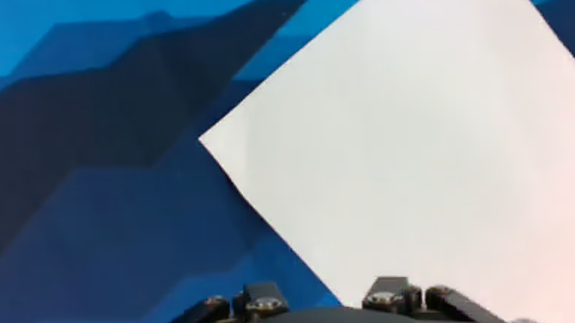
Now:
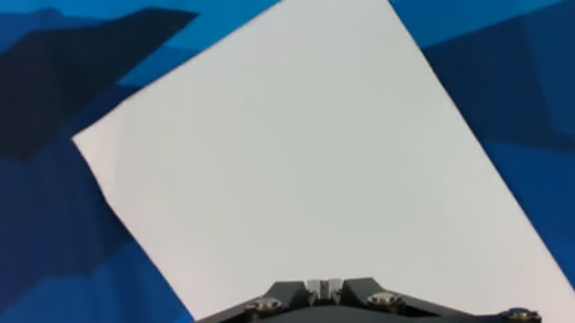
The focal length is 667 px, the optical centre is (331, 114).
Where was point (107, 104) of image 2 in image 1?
[226, 99]
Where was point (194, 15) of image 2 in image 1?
[304, 0]
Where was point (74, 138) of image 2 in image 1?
[201, 138]
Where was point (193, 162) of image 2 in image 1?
[319, 145]
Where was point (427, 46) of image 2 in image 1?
[541, 2]
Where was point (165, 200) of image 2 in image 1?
[295, 186]
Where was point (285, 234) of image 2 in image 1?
[417, 203]
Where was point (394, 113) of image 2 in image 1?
[514, 72]
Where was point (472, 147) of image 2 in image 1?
out of view
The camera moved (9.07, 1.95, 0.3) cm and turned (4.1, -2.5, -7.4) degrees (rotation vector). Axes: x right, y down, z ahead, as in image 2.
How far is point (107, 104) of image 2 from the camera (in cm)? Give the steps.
Match in image 1: (226, 99)
Lens distortion: small
Without the rotation = (226, 99) rotated by (-4.1, 2.5, 7.4) degrees = (255, 135)
Shift in x = 255 - 107 = 148 px
Pixels from centre = 255 - 331 = -76 px
Depth = (focal length * move right - pixels from centre * move ahead) / shift = (667 * 9.07 - (-76) * 0.3) / 148 = (6049.69 - (-22.8)) / 148 = 6072.49 / 148 = 41.0 cm
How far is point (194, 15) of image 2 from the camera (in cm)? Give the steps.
Match in image 1: (304, 0)
Lens distortion: small
Without the rotation = (304, 0) rotated by (-4.1, 2.5, 7.4) degrees = (345, 48)
Shift in x = 345 - 194 = 151 px
Pixels from centre = 345 - 331 = 14 px
Depth = (focal length * move right - pixels from centre * move ahead) / shift = (667 * 9.07 - 14 * 0.3) / 151 = (6049.69 - 4.2) / 151 = 6045.49 / 151 = 40.0 cm
